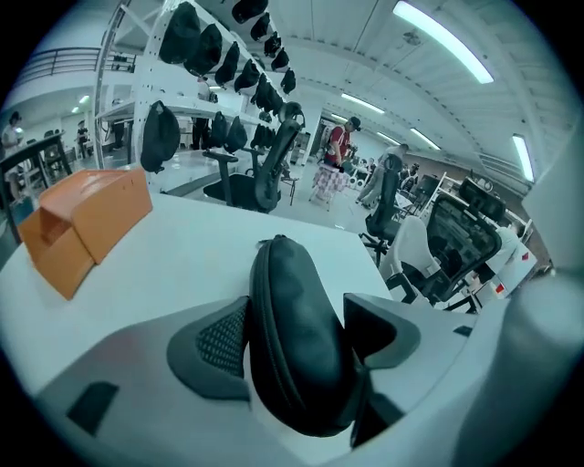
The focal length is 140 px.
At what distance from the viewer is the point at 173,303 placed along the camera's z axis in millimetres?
107

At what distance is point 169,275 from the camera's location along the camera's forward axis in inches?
4.95

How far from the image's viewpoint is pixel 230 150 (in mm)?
880

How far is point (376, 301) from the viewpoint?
0.069 meters

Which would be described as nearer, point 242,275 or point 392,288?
point 242,275

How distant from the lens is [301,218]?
1856mm

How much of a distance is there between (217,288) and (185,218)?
15.1cm

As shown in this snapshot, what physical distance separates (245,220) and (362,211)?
3188 mm

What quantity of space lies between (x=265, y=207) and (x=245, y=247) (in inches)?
33.46

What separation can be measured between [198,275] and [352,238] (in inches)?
11.58

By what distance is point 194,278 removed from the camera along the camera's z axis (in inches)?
5.37

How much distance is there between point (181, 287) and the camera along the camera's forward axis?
12.2cm

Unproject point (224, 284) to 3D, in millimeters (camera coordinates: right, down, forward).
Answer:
(-81, 62, 145)

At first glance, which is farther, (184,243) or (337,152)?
(337,152)

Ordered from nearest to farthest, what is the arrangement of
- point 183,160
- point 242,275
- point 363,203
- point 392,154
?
1. point 242,275
2. point 183,160
3. point 392,154
4. point 363,203

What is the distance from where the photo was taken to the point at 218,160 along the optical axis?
29.08 inches

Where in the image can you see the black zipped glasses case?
[295, 334]

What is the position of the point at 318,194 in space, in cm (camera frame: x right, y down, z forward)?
(46.7, -70.1, 258.6)
